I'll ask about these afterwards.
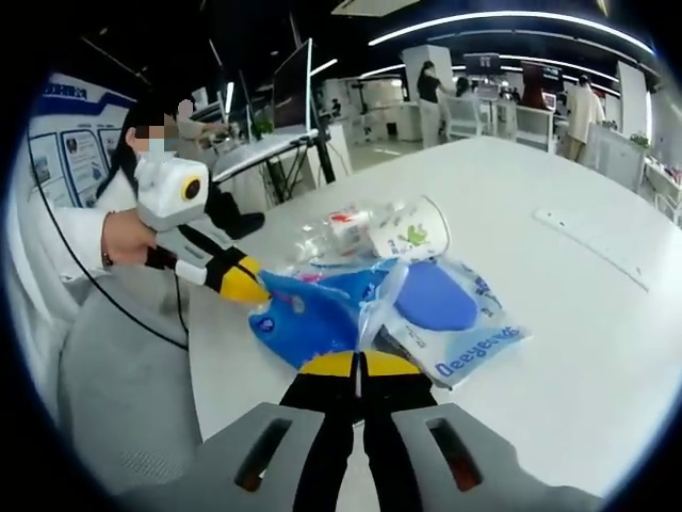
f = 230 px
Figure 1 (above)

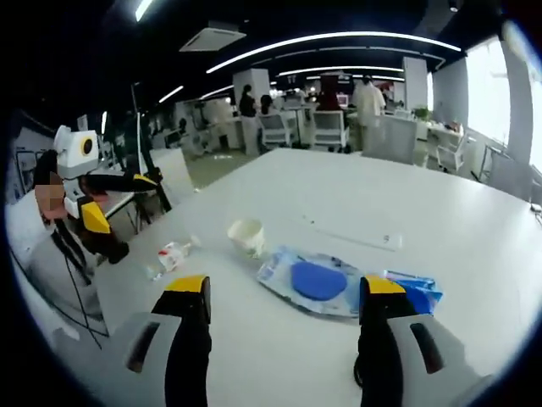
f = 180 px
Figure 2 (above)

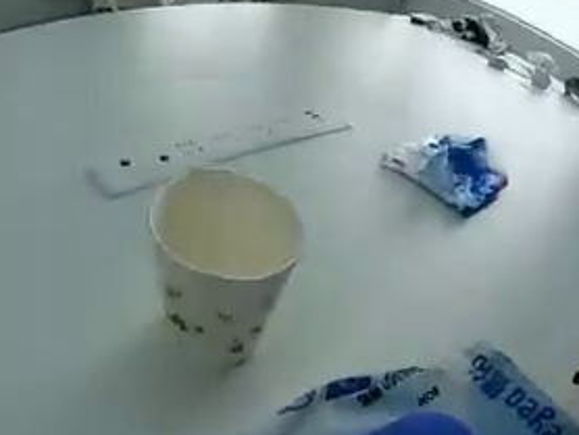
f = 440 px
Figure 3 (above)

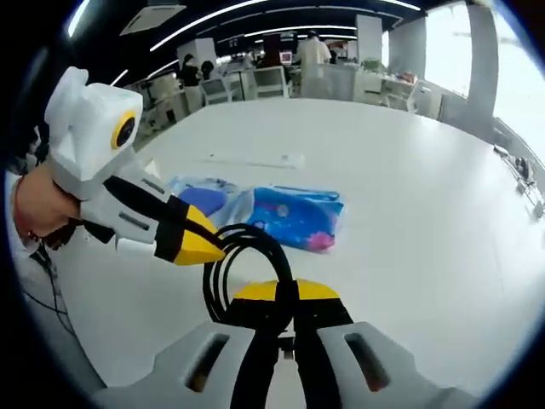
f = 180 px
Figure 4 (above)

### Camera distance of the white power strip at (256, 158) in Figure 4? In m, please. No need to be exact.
0.4

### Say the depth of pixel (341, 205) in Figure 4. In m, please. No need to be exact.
0.2

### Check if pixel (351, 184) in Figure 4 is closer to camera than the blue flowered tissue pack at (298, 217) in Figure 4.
no

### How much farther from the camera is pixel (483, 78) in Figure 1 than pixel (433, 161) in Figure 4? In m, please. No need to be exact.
1.9

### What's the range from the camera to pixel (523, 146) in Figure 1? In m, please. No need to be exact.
0.7

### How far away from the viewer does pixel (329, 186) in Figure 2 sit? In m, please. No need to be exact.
0.6

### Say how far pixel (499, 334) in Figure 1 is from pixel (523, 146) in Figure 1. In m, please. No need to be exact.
0.9

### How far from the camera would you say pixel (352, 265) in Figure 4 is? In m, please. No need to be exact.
0.2

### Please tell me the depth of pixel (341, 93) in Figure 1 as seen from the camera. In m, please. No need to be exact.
4.5

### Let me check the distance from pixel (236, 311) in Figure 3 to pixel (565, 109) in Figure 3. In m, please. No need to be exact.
1.3

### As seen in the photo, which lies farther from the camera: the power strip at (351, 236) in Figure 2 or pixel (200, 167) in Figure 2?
pixel (200, 167) in Figure 2

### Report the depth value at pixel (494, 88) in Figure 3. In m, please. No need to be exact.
0.9

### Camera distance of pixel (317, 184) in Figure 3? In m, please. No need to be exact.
0.4

